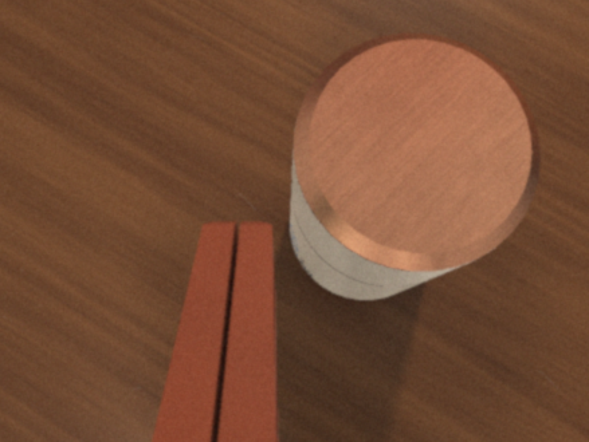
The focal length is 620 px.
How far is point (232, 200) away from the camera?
0.281 meters

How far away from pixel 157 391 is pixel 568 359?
0.587ft

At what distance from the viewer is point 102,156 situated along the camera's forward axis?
284 mm

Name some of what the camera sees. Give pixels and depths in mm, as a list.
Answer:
- can [408,165]: 159 mm

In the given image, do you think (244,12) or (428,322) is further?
(244,12)

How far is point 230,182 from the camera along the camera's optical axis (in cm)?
28.3

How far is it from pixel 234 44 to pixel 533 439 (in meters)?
0.223

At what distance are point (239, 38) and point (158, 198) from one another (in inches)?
3.40

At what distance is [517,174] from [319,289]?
0.431 ft

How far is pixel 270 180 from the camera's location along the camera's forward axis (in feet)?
0.929

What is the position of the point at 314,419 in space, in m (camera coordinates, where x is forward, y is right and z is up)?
(0.264, 0.009, -0.085)

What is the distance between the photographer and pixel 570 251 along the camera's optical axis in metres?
0.279

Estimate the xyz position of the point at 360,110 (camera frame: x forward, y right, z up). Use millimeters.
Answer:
(161, 17, 29)

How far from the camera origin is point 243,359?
0.075 m

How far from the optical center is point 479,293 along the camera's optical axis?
0.275 m

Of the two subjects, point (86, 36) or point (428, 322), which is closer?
point (428, 322)

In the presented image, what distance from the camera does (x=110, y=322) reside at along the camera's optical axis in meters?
0.270
